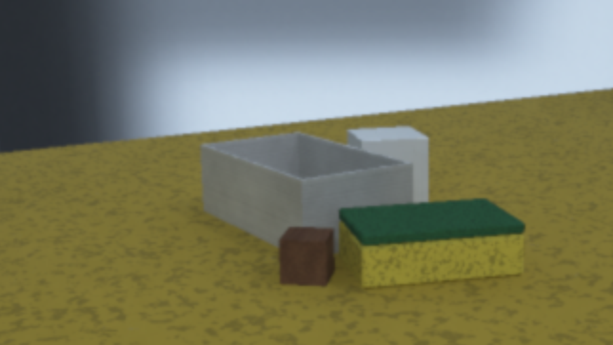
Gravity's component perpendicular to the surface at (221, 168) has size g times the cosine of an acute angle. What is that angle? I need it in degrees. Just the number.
90

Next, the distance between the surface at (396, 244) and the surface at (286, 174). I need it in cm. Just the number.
9

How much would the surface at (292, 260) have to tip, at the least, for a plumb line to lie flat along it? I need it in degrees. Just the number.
0

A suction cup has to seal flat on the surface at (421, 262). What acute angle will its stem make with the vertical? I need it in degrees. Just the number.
90

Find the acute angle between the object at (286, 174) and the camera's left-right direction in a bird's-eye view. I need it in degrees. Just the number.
59

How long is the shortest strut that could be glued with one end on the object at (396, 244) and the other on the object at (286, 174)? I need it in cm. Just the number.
1

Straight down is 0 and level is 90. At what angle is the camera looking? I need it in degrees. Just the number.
78

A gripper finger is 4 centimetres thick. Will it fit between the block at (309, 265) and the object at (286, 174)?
no

